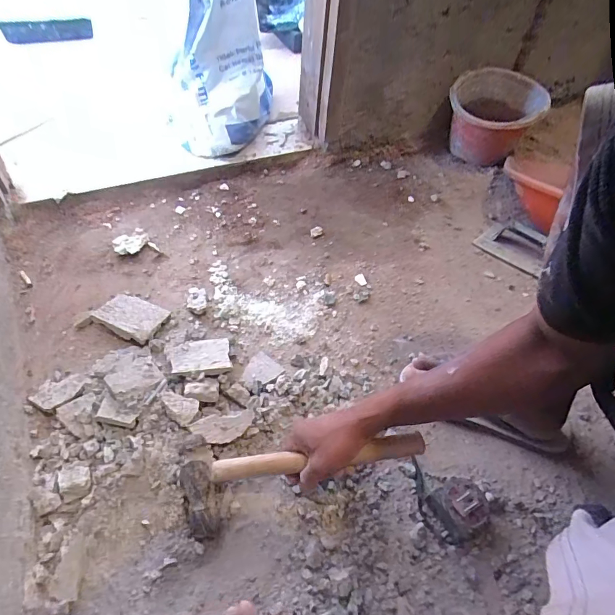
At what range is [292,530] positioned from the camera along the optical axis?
527mm

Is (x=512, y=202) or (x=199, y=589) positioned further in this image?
(x=512, y=202)

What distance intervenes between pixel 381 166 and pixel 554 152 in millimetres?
586

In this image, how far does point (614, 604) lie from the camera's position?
0.18 meters

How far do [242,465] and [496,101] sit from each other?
113.2 cm

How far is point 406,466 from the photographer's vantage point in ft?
1.94

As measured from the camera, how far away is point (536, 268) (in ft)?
2.83

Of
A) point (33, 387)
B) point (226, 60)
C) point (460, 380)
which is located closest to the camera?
point (460, 380)

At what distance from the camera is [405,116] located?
1.10 m

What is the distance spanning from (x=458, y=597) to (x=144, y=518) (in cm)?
39.7

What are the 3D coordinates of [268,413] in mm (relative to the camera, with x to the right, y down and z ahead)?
(-57, 155, 601)

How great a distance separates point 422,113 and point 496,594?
1.07m

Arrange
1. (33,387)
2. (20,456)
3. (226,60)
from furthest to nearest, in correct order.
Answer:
(226,60) > (33,387) > (20,456)

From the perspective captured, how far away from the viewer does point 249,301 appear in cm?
76.3

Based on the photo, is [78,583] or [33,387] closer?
[78,583]

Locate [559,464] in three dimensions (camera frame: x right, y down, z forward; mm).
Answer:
(375, 234, 612)

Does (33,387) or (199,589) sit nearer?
(199,589)

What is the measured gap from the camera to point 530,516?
0.56 meters

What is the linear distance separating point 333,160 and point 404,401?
0.78 metres

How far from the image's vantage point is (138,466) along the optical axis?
528 mm

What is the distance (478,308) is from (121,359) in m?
0.64

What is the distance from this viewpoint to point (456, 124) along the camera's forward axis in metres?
1.06

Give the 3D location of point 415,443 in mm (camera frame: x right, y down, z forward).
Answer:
(132, 165, 500)
